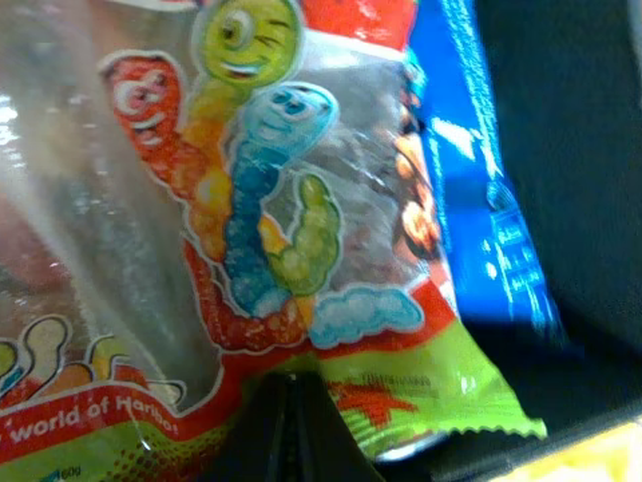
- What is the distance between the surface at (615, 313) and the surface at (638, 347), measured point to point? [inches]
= 0.5
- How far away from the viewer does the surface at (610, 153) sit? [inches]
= 5.0
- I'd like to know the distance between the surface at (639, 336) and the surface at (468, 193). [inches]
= 2.6
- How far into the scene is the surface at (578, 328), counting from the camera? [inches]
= 5.9
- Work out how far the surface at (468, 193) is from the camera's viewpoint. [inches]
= 5.4
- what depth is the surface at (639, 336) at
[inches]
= 5.4
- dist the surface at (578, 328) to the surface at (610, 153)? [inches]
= 2.3
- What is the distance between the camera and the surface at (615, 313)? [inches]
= 5.5
